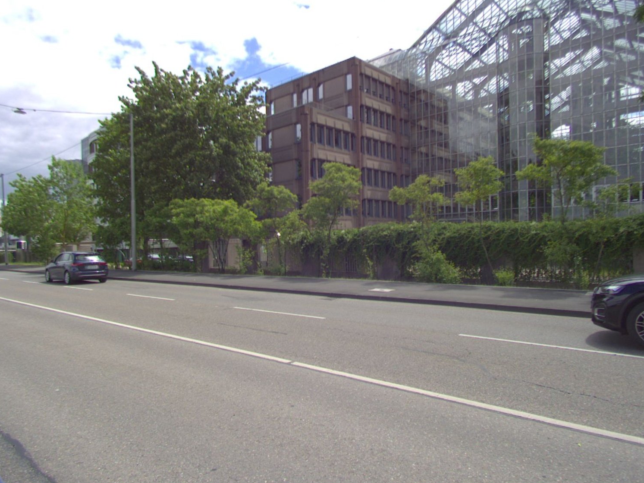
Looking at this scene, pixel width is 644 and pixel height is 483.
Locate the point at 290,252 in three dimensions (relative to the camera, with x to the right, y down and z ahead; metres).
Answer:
(-1.70, 0.56, 23.37)

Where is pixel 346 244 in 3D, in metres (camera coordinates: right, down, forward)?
(1.15, 0.15, 20.28)

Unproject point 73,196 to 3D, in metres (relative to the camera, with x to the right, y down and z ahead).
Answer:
(-25.51, -4.50, 43.46)

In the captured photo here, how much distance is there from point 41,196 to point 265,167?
2309 cm

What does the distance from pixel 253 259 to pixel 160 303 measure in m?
12.5

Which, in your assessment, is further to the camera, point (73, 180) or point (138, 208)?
point (73, 180)

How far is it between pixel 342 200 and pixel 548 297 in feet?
29.2

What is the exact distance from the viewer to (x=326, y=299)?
12891 millimetres

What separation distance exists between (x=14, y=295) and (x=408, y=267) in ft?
50.1

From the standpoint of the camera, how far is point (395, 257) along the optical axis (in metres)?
18.9

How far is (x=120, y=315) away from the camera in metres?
10.1

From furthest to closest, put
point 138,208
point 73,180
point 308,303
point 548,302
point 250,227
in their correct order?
point 73,180
point 138,208
point 250,227
point 308,303
point 548,302

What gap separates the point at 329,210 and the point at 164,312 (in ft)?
34.0

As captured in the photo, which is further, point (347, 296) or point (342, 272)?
point (342, 272)

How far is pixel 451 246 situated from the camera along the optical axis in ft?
55.6

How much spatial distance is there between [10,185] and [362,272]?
37.4 meters

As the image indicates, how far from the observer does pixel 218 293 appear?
15298 mm

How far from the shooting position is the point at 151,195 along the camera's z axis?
29.3 meters

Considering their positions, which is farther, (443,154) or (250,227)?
(443,154)

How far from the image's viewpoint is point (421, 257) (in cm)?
1812

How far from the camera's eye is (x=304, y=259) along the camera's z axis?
22166mm

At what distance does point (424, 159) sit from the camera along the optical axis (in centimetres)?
4767

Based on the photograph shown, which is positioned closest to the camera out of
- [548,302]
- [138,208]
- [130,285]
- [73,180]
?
[548,302]
